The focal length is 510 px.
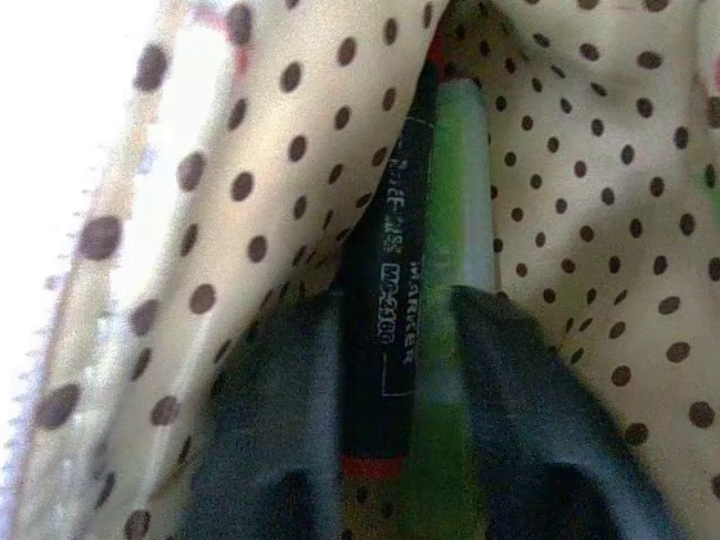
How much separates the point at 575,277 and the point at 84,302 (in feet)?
0.333

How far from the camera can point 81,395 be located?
0.059 m

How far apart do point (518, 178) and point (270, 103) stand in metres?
0.080

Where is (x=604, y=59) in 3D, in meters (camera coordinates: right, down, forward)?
(0.046, -0.039, 0.092)

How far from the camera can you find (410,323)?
0.330ft

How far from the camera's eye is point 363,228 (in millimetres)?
100

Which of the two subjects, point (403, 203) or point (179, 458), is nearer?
point (179, 458)

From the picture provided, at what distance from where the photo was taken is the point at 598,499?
5.7 cm

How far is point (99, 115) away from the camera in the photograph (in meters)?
0.056

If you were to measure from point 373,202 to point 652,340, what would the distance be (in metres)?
0.060

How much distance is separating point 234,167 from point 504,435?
49 mm

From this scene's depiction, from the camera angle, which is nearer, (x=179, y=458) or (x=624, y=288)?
(x=179, y=458)

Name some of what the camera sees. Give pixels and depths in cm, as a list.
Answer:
- markers (418,277): 10.2 cm

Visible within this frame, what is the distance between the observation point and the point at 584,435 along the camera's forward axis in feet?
0.205

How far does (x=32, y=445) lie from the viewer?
2.21 inches

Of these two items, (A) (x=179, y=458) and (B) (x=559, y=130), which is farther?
(B) (x=559, y=130)

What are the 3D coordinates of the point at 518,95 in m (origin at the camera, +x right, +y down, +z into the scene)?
(0.038, -0.042, 0.120)

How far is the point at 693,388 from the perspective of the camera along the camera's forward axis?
85 millimetres
